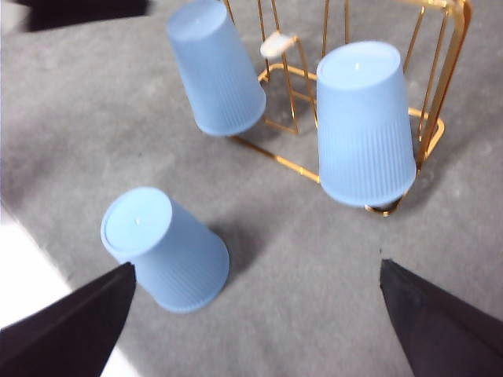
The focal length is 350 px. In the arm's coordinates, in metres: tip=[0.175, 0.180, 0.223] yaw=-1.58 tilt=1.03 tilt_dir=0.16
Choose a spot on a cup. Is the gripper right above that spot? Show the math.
Cup: at (367, 164)
Going straight down, the gripper lands at: (322, 371)
Gap right in the image ≈ 0.056 m
Gap up in the image ≈ 0.125 m
Image right, in the arm's axes = (cos(yaw), sin(yaw)) = (cos(-1.58), sin(-1.58)) = (-0.009, -1.000)
Image up, in the arm's axes = (-sin(yaw), cos(yaw)) = (1.000, -0.009)
Move = gap right × image right + gap up × image up = 0.056 × (-0.009, -1.000) + 0.125 × (1.000, -0.009) = (0.124, -0.057) m
Goal = tip + move = (0.175, 0.180) + (0.124, -0.057) = (0.299, 0.123) m
Distance to move = √(0.124² + (-0.057)²) = 0.136 m
Lined up (within 0.02 m)? 0.136 ≥ 0.02, so no
